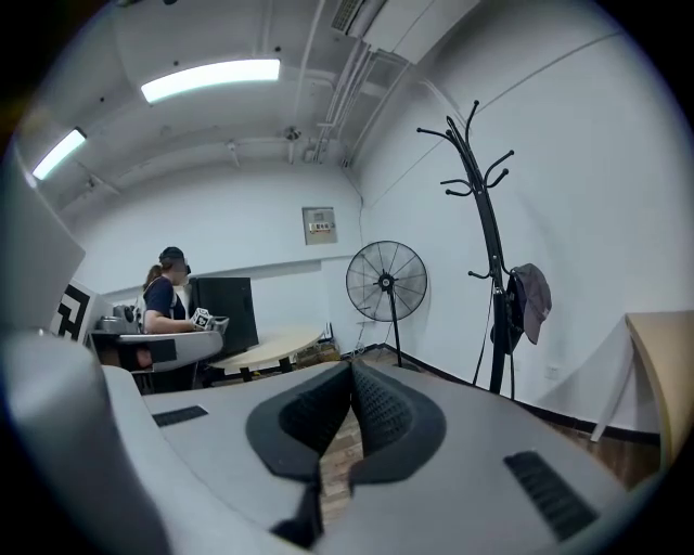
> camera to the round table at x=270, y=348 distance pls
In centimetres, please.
106.4cm
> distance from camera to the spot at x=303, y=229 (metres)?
2.528m
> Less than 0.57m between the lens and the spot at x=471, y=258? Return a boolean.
false
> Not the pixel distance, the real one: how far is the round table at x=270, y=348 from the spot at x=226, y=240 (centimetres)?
201.5cm
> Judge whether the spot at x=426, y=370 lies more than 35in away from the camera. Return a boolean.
true
